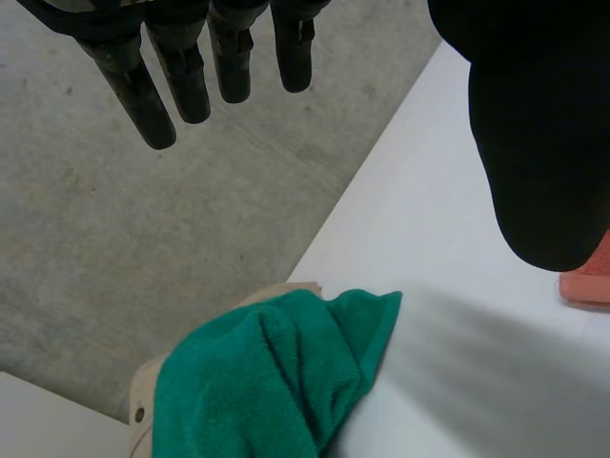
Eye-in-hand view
Query: I want the depth gap: how far behind the green towel near [275, 381] is the spot at pixel [246, 160]? (Unit: cm) Round it. Don't use digits.
Result: Thirty-nine centimetres.
Query: I want the depth gap: how far behind the spot at pixel [406, 253] is the spot at pixel [160, 266]? (Unit: cm) Round it. Don't use digits.
Result: Twenty-four centimetres.
Query: I want the depth gap: how far behind the spot at pixel [132, 395] is the spot at pixel [339, 215]? (Unit: cm) Round it. Don't use digits.
Result: Twenty-five centimetres.
